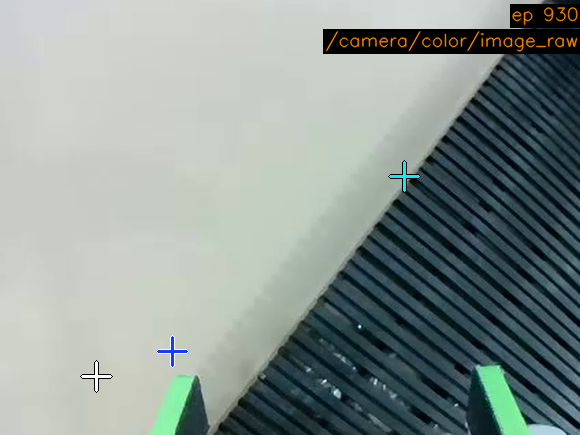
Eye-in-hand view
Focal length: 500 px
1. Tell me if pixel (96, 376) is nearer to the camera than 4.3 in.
no
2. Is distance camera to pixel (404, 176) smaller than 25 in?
yes
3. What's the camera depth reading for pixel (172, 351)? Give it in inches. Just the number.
9.5
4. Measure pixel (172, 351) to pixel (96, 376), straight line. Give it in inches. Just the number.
1.7
